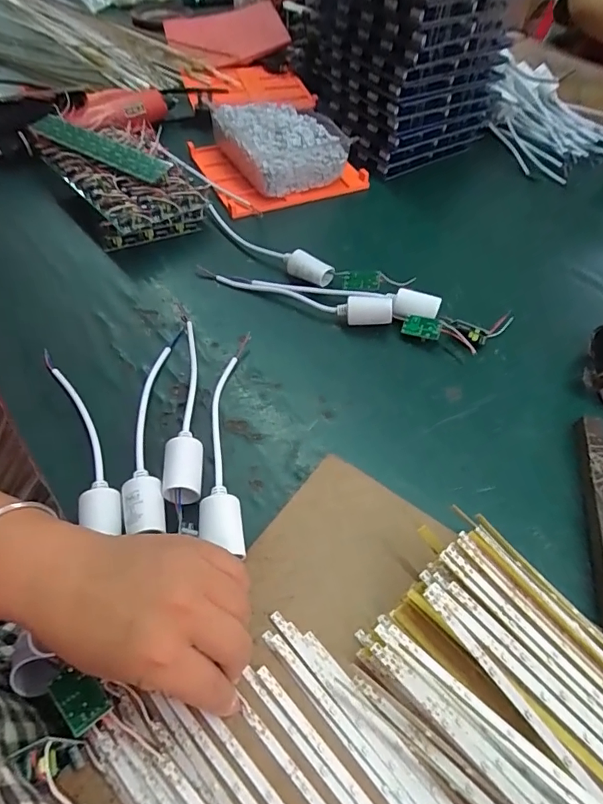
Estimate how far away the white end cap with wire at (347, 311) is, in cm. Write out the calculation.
Edges: (200, 274), (392, 302)
True size ≈ 19.2 cm
Apparent size = √((392 − 200)² + (302 − 274)²) = 194 px
Focal length ≈ 470 px
Distance = focal length × true size ÷ apparent size = 470 × 19.2 ÷ 194 = 46.5 cm
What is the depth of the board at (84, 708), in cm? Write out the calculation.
Edges: (64, 671), (95, 724)
True size ≈ 3.4 cm
Apparent size = √((95 − 64)² + (724 − 671)²) = 61 px
Distance = focal length × true size ÷ apparent size = 470 × 3.4 ÷ 61 = 26.2 cm
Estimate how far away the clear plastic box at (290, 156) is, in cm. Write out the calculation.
Edges: (214, 138), (352, 139)
True size ≈ 18.1 cm
Apparent size = √((352 − 214)² + (139 − 138)²) = 138 px
Distance = focal length × true size ÷ apparent size = 470 × 18.1 ÷ 138 = 61.6 cm
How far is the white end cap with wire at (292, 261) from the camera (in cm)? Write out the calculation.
Edges: (209, 212), (333, 276)
True size ≈ 15.6 cm
Apparent size = √((333 − 209)² + (276 − 212)²) = 140 px
Distance = focal length × true size ÷ apparent size = 470 × 15.6 ÷ 140 = 52.4 cm
